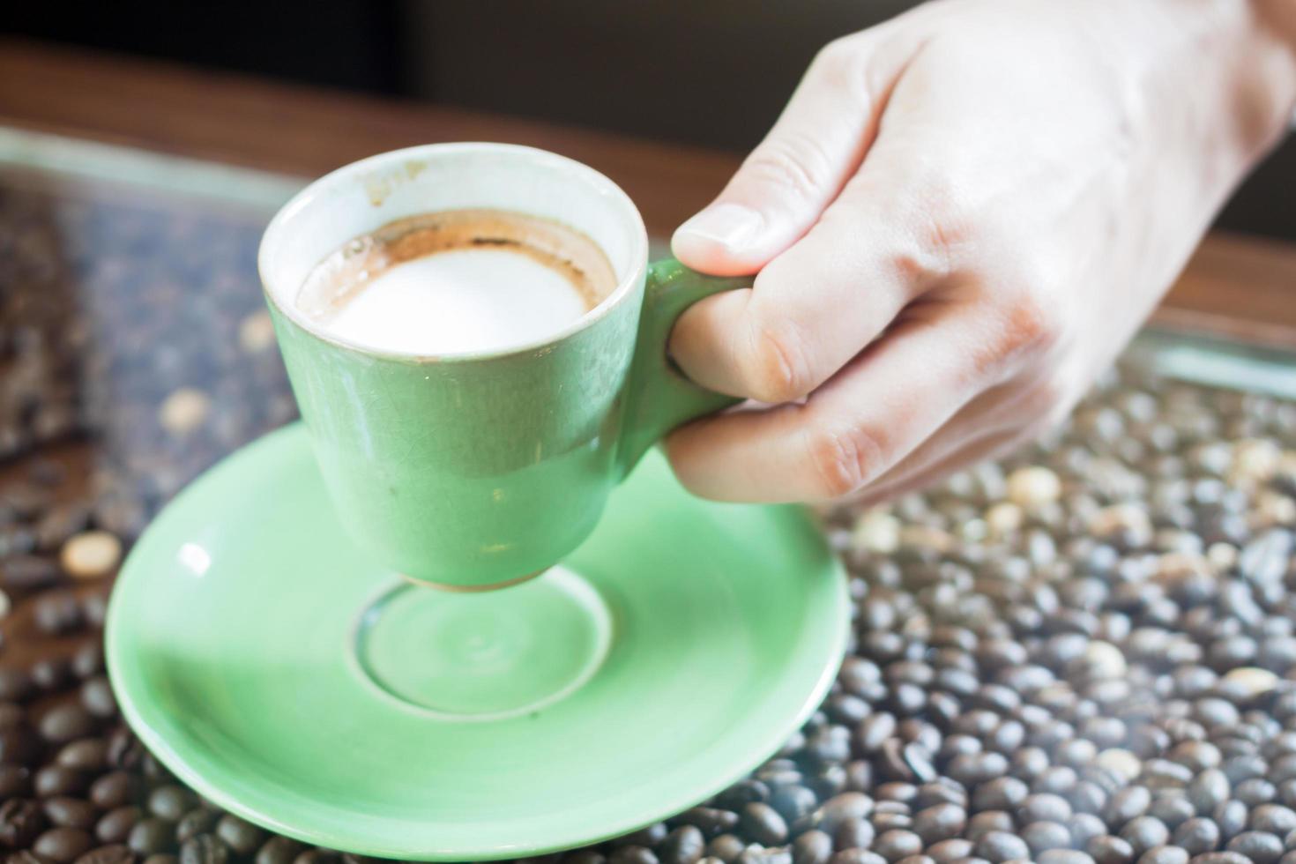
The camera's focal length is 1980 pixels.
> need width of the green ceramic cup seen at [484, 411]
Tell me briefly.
The real-world width of the green ceramic cup seen at [484, 411] is close to 71 mm.
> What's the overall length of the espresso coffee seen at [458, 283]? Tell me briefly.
The physical length of the espresso coffee seen at [458, 283] comes to roughly 53 mm.
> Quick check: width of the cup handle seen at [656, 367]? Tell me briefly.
The cup handle seen at [656, 367] has a width of 19 mm.
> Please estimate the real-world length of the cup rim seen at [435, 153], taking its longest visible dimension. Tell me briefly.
In real life, the cup rim seen at [435, 153] is about 62 mm long.
